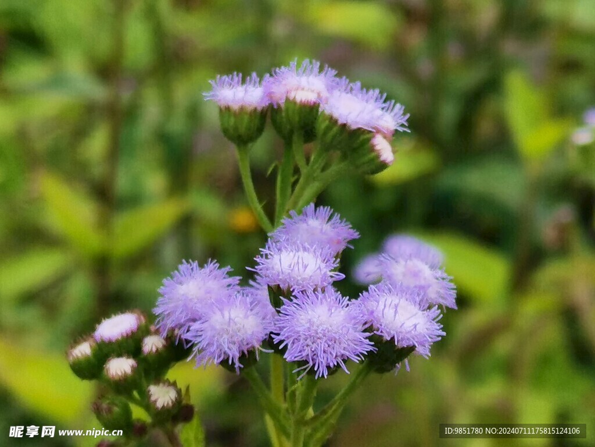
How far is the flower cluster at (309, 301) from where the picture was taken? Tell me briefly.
That's 77 mm.
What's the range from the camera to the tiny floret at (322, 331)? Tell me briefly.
Maybe 75 mm.
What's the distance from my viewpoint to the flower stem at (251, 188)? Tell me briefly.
The depth is 87 mm.
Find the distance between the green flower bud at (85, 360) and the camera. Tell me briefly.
It's about 87 mm away.
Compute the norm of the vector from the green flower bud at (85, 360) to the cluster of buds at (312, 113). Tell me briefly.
31 mm
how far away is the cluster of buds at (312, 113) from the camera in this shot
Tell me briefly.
I'd estimate 85 mm.
